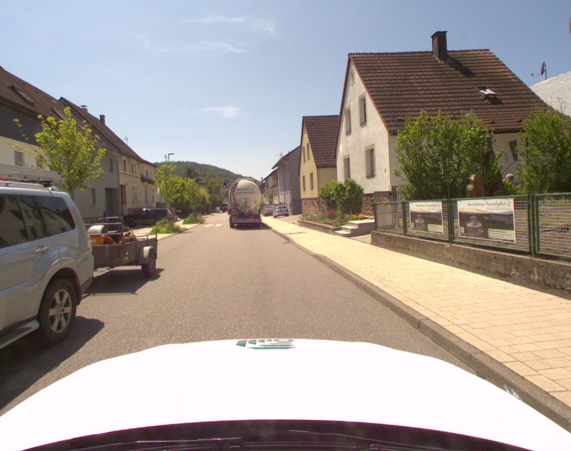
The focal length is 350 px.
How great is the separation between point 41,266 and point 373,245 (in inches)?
365

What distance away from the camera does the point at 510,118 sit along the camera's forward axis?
15644 mm

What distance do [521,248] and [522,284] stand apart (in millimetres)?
642

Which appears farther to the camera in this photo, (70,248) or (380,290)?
(380,290)

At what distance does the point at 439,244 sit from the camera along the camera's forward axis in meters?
7.84

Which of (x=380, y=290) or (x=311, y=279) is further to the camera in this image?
(x=311, y=279)

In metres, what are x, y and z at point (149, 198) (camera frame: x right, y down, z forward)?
(-17.40, -3.38, 43.80)

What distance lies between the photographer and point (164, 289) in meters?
6.77

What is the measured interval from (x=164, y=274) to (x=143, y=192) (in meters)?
36.2

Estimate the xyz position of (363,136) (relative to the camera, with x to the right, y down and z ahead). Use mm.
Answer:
(3979, -4577, 18436)

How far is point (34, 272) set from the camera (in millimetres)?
3551

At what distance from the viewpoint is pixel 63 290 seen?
412cm

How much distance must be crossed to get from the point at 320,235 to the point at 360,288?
384 inches

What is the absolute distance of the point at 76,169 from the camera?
34.9 feet

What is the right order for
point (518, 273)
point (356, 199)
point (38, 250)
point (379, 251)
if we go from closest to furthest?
point (38, 250), point (518, 273), point (379, 251), point (356, 199)

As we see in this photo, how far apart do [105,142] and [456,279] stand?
32721 mm

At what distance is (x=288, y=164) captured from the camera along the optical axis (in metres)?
46.6

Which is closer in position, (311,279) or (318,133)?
(311,279)

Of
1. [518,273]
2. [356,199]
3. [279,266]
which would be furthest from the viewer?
[356,199]

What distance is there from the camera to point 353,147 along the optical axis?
20.1 m

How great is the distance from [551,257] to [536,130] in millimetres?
7356

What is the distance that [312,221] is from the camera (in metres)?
22.4

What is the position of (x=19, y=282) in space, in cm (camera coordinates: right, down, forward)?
(-264, 55, 336)
